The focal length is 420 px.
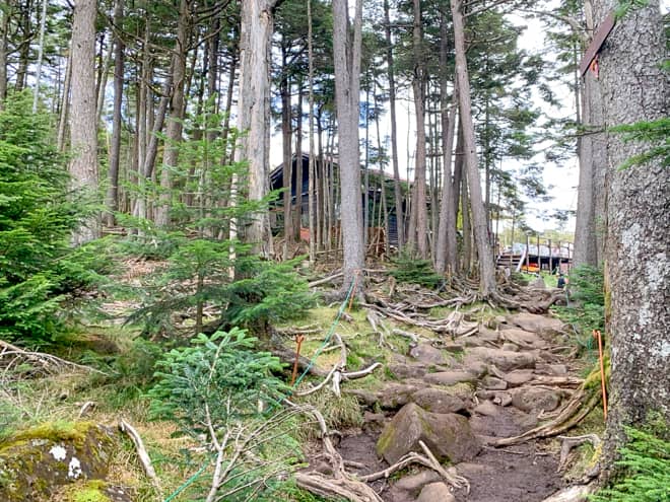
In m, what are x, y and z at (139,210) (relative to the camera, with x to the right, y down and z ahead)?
(-6.08, -1.26, 13.10)

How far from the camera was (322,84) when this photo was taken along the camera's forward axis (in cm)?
1697

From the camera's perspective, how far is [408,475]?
148 inches

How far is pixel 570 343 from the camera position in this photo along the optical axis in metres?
8.16

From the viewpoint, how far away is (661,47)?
293cm

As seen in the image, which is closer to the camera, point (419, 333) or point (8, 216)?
point (8, 216)

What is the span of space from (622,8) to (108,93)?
89.0 feet

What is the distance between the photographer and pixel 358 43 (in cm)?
1059

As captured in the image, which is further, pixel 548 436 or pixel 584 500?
pixel 548 436

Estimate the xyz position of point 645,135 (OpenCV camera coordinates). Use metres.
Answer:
(1.55, -0.58, 2.10)

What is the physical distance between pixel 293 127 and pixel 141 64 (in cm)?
713

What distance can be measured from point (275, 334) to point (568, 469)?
3.13m

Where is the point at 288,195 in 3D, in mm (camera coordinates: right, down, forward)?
(-1839, -2222, 16766)

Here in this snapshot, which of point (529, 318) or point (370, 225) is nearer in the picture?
point (529, 318)

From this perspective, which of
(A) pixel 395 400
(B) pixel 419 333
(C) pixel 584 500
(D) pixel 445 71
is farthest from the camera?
(D) pixel 445 71

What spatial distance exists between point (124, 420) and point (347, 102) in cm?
798

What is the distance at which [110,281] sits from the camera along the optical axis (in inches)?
138

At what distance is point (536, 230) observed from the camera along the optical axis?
80.8ft

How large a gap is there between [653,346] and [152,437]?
3471 mm

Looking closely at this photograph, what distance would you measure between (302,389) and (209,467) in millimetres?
1948

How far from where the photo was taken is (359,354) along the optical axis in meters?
6.24

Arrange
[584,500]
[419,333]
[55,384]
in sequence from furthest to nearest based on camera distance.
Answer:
[419,333] → [55,384] → [584,500]

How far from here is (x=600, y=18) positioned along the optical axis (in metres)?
3.30
